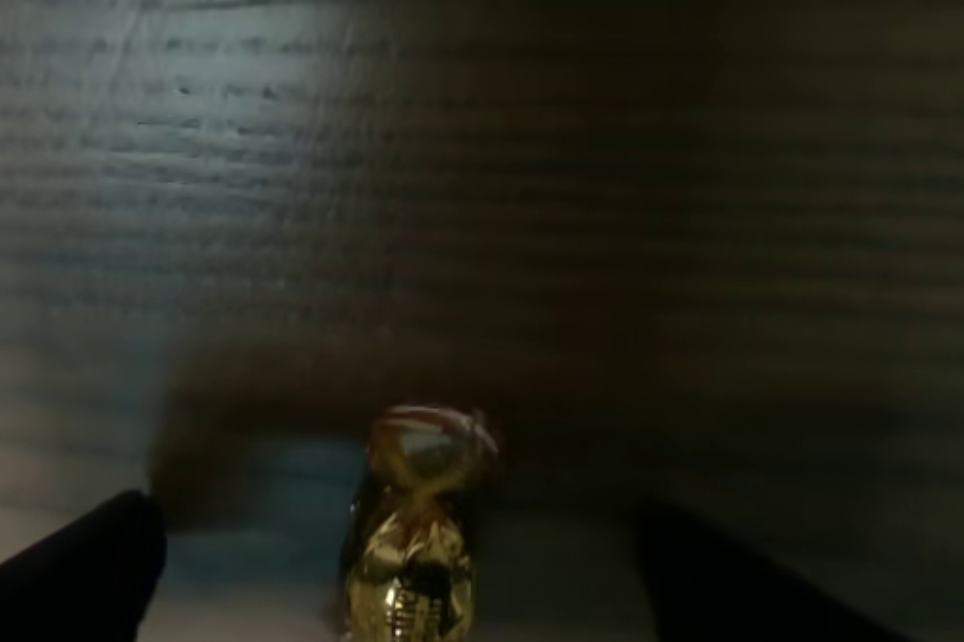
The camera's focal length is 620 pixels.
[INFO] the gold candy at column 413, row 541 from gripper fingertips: 1.3 cm
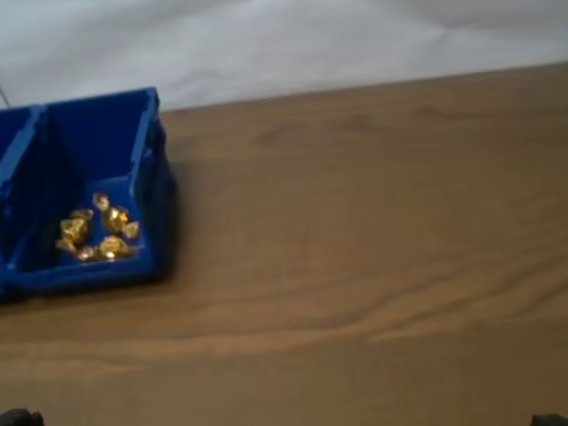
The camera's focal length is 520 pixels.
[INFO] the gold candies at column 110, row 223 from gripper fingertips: 35.0 cm
